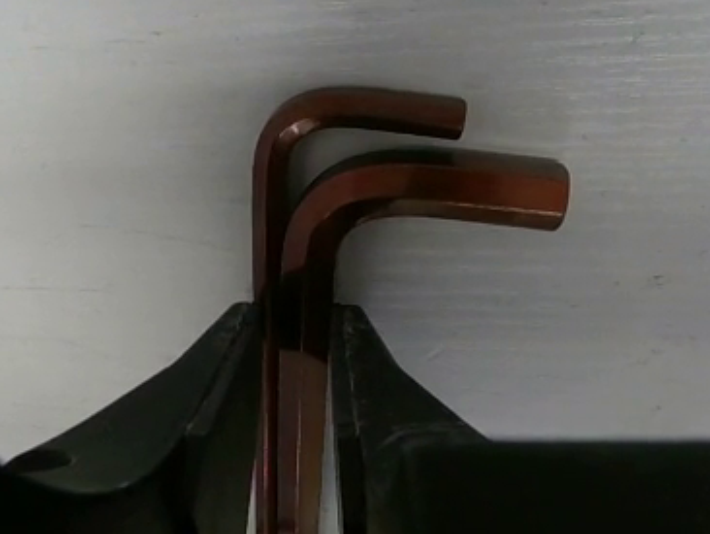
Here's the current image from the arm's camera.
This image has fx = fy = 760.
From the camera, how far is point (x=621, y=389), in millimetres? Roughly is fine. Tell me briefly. Around 155 mm.
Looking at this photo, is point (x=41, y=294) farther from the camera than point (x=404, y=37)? Yes.
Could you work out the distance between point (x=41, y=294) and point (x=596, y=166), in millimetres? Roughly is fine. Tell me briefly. Around 114 mm, point to point.
